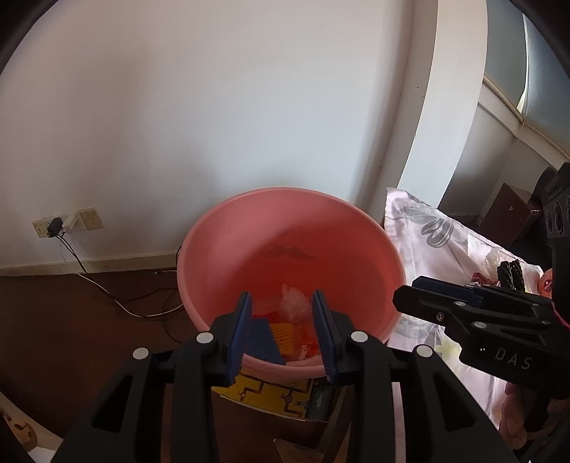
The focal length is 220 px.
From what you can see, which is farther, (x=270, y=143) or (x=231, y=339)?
(x=270, y=143)

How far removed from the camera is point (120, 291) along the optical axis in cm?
67.5

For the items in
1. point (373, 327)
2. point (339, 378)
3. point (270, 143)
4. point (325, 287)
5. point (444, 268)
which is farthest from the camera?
point (270, 143)

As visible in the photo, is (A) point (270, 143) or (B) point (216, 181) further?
(B) point (216, 181)

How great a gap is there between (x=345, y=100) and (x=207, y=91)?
1.198 feet

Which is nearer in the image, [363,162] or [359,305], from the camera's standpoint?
[359,305]

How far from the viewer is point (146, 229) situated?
0.655 m

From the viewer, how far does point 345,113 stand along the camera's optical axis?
526 millimetres

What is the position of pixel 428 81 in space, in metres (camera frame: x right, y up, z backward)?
(0.380, 0.422, -0.361)

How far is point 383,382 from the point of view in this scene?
53 millimetres

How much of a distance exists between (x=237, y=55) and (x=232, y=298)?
1.722 feet

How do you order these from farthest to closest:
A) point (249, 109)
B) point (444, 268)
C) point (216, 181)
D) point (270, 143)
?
point (216, 181) → point (270, 143) → point (249, 109) → point (444, 268)

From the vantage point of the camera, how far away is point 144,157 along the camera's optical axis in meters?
0.490

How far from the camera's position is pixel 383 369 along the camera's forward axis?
0.059 meters

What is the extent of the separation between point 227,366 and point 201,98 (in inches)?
22.20

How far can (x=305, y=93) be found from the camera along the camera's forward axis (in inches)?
18.52

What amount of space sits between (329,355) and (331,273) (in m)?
0.262

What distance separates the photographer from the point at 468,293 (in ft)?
0.363

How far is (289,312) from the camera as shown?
1.192ft

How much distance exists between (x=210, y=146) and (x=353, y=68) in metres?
0.446

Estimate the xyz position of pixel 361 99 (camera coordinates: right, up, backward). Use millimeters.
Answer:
(221, 402, -497)

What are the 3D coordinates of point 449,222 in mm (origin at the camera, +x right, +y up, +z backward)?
(289, 34, -303)

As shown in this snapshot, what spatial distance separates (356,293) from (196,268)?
0.661 ft
